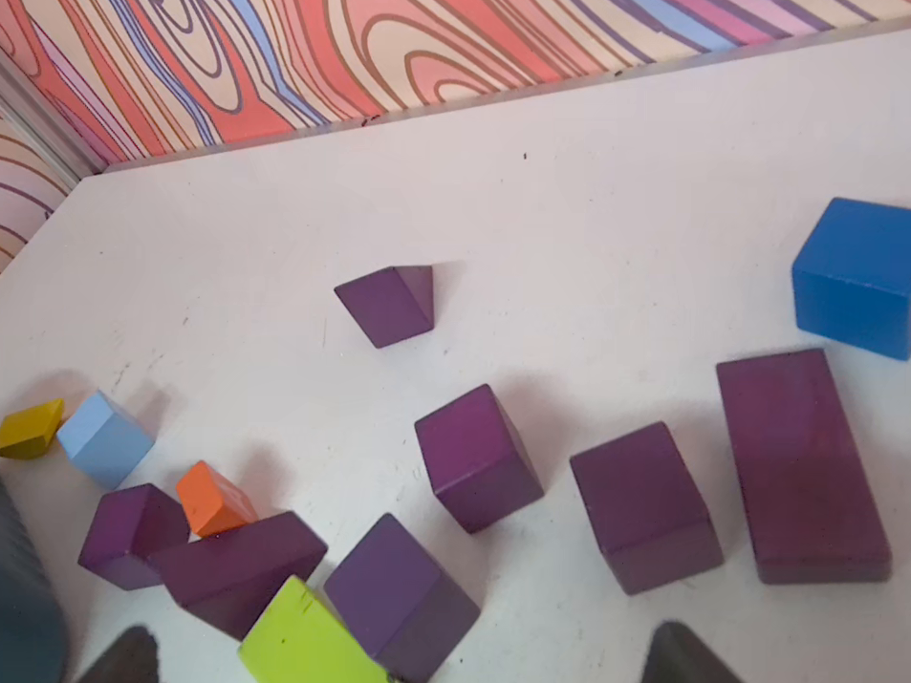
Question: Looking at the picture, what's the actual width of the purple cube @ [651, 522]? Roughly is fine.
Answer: 1 inch

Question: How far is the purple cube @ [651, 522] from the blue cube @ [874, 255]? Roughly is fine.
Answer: 4 inches

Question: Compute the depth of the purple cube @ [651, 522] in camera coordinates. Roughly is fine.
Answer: 7 inches

